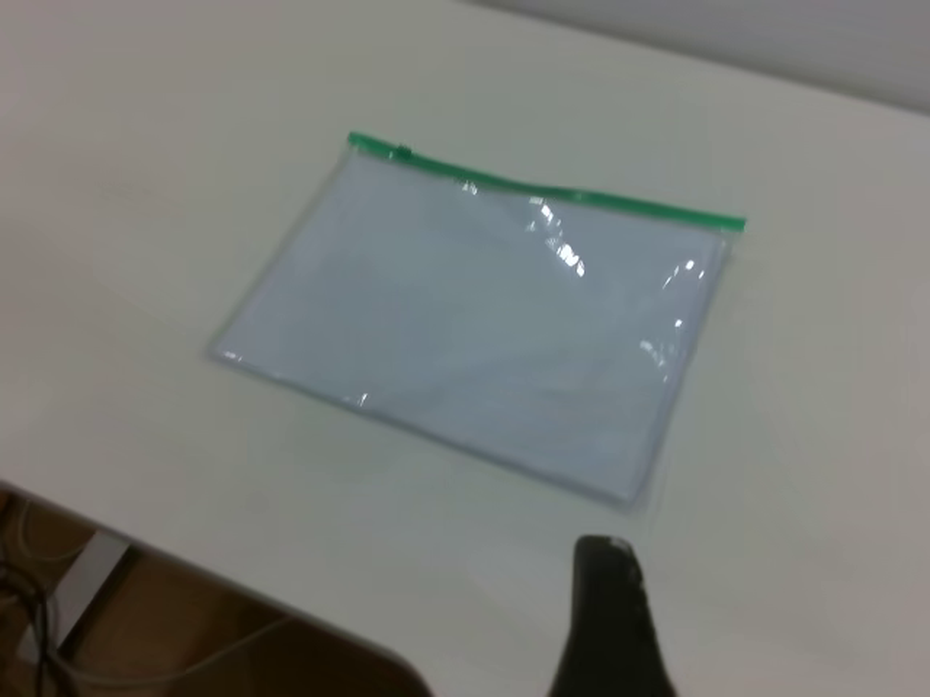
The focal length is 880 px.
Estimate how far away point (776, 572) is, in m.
0.516
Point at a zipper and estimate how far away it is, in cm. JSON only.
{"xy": [539, 190], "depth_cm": 69.2}
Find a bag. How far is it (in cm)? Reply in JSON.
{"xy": [480, 334], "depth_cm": 61.9}
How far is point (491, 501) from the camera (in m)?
0.548
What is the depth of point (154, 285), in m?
0.655
